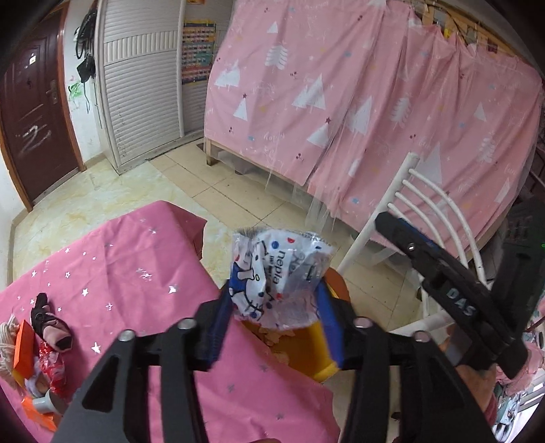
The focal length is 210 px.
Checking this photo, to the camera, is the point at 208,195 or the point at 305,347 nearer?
the point at 305,347

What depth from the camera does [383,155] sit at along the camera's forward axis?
913mm

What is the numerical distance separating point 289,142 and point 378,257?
85.7 centimetres

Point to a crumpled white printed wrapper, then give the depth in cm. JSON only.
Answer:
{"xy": [276, 272], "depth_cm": 11.0}

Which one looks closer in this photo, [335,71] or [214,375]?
[214,375]

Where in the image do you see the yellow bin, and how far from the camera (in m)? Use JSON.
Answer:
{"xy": [306, 354], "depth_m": 0.426}

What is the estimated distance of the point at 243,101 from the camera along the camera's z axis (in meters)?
1.144

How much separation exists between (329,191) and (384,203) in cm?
65.2

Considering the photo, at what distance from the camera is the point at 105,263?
0.684 ft

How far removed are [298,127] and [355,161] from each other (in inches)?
14.75

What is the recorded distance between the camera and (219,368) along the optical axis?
164mm

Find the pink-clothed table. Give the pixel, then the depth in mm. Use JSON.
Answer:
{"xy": [119, 272], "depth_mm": 207}

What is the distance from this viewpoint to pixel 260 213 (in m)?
1.381

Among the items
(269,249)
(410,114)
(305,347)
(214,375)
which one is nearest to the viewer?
(269,249)

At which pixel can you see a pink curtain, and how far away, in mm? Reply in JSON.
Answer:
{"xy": [340, 102], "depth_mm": 883}

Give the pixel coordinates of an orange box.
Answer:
[24,347]

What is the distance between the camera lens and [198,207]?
1346 millimetres

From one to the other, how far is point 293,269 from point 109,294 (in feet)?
0.749

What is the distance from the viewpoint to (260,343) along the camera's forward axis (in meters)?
0.204

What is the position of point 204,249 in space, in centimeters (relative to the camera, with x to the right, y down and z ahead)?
(-39.2, 10.0, 113.9)

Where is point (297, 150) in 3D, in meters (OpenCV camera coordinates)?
(0.137, -0.467, 1.126)

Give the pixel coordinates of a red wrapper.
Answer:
[51, 367]

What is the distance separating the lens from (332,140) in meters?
1.010
